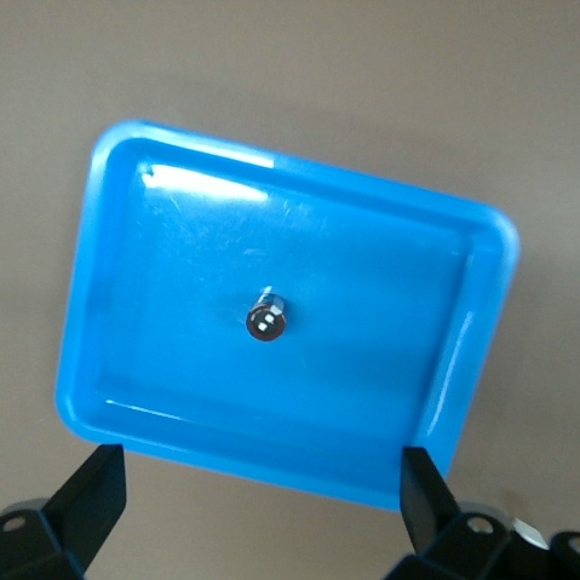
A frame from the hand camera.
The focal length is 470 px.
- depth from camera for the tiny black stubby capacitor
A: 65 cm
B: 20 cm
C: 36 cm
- C
